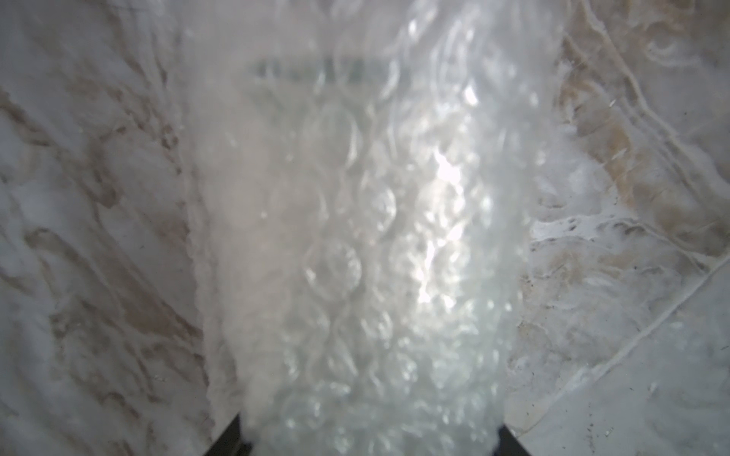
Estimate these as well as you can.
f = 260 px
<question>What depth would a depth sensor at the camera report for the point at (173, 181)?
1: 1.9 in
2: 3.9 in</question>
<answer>2</answer>
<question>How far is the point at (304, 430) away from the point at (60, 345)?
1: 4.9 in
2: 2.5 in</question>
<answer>1</answer>
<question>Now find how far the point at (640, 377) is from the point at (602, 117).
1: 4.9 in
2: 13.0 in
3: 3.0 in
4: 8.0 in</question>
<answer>1</answer>
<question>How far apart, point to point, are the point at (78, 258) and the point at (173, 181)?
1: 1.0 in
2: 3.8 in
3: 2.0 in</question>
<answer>3</answer>
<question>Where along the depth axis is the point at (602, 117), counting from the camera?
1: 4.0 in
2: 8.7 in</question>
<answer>1</answer>
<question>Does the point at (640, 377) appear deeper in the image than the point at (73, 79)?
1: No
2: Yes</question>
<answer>2</answer>
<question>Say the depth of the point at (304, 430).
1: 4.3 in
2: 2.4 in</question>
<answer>2</answer>
